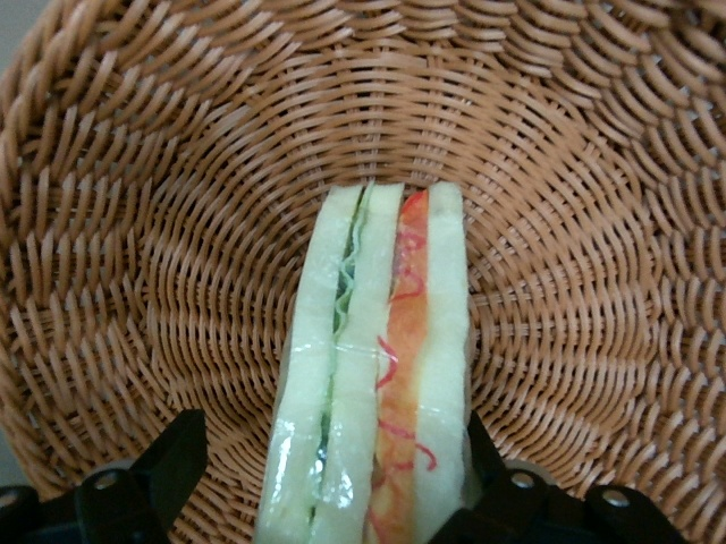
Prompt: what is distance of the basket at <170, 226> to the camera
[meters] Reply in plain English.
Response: Looks like 0.184 metres.

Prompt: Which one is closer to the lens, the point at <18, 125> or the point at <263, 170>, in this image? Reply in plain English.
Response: It's the point at <18, 125>.

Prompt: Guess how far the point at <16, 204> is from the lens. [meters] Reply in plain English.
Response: It's about 0.150 metres away.

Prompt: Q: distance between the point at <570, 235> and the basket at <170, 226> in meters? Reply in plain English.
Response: Roughly 0.160 metres.

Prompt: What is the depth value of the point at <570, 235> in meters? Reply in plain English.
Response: Depth: 0.166 metres.

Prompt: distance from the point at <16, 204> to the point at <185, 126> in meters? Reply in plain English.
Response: They're about 0.063 metres apart.

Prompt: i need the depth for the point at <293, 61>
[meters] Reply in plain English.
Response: Approximately 0.160 metres.

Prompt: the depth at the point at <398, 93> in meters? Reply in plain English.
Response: The point at <398, 93> sits about 0.161 metres away.

